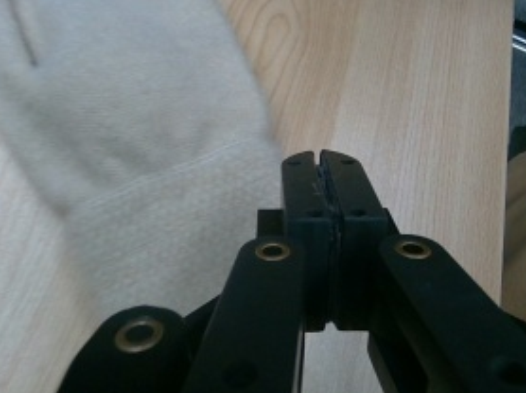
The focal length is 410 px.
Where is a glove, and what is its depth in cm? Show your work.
Position in the image: (125, 106)
Opposite edges: (19, 161), (243, 57)
Span in pixels = √((243 − 19)² + (161 − 57)²) = 247 px
Real span ≈ 8.8 cm
Depth = focal length × real span / span in pixels = 410 × 8.8 / 247 = 14.6 cm
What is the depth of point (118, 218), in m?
0.13
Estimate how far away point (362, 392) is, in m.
0.14
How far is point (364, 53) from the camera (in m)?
0.19
